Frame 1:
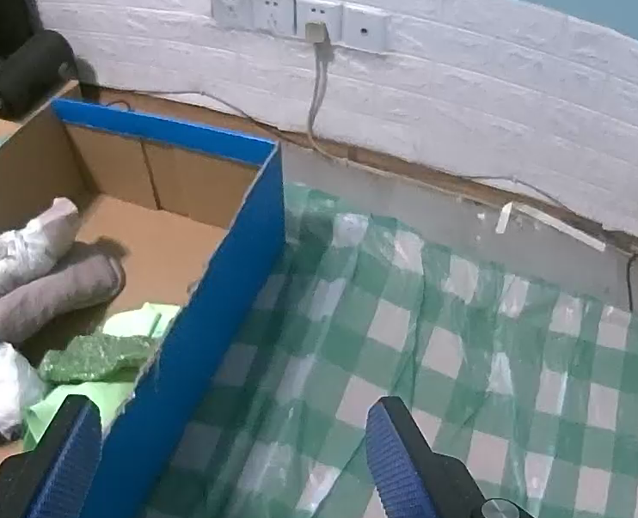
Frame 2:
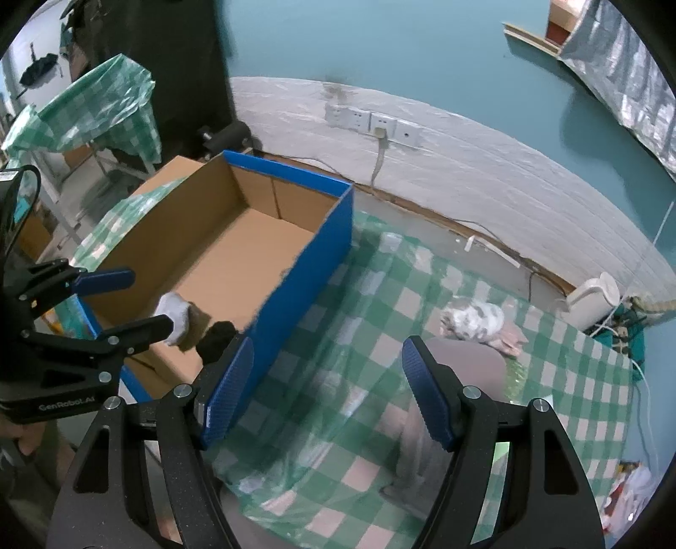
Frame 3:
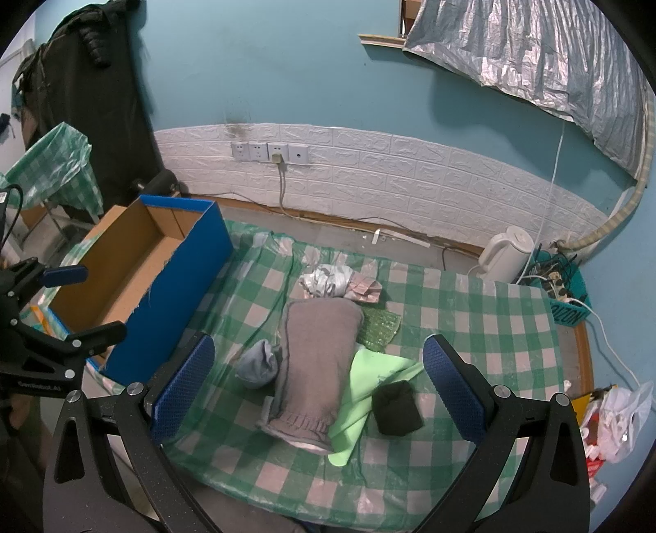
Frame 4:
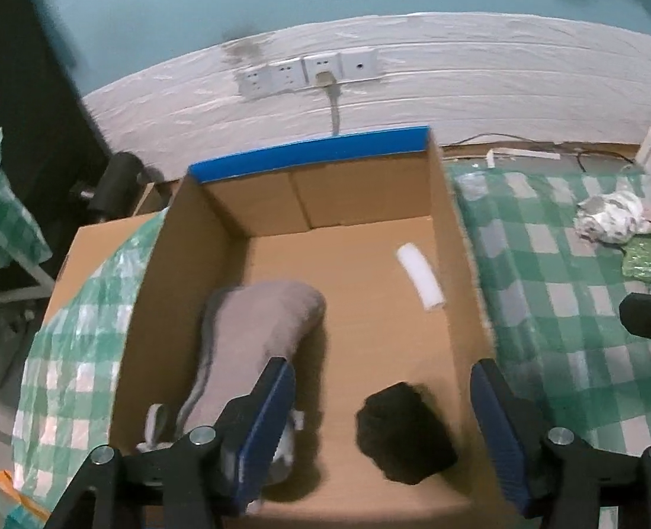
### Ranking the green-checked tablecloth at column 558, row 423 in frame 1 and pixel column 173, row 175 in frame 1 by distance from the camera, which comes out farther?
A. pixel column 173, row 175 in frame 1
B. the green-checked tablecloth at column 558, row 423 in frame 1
A

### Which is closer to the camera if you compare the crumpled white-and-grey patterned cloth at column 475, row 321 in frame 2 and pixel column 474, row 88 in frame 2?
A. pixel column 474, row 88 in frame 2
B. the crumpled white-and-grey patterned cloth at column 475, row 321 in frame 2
B

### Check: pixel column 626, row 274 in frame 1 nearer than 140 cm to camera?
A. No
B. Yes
B

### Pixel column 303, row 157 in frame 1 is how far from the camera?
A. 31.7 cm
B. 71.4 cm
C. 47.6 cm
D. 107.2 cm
D

